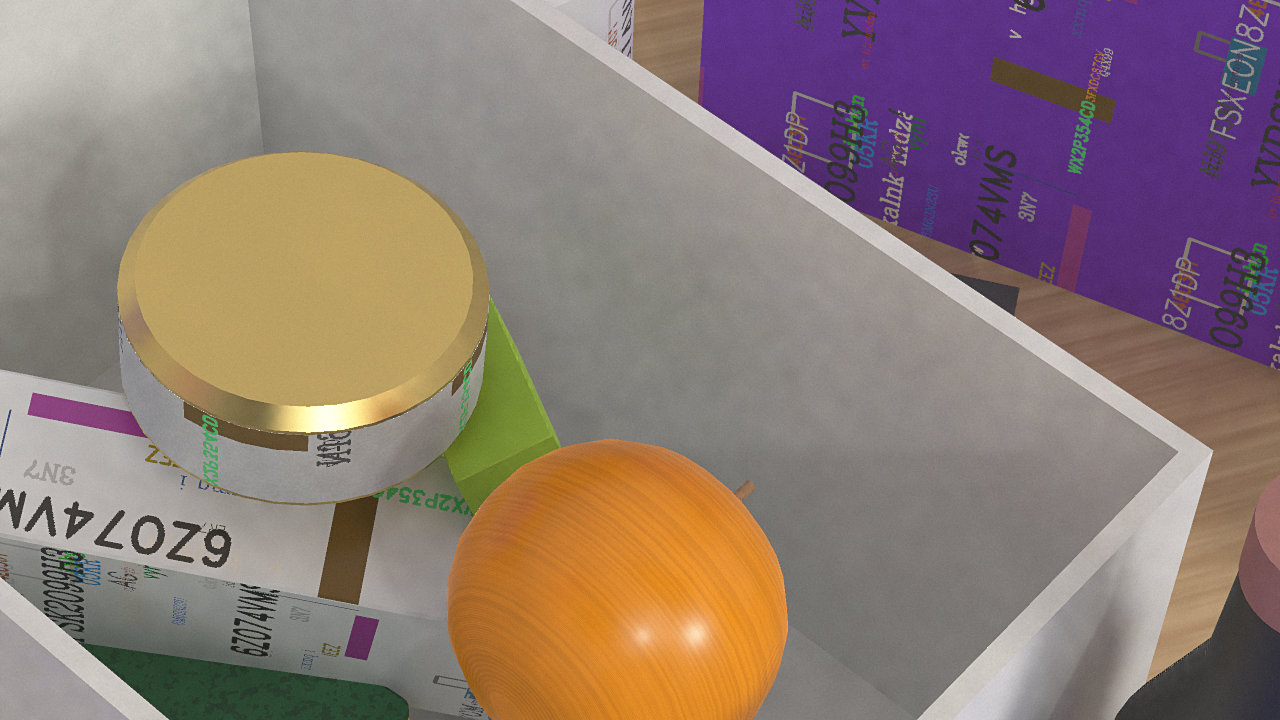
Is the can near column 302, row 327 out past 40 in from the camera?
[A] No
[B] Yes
A
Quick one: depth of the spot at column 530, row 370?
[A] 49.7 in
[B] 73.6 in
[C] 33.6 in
C
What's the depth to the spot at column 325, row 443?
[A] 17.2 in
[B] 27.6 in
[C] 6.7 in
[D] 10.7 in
B
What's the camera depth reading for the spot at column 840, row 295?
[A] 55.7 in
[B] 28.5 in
B
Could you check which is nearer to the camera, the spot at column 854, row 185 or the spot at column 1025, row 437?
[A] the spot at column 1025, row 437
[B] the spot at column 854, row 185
A
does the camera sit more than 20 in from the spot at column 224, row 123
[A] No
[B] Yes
B
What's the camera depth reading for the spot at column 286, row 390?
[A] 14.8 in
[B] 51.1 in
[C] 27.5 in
C
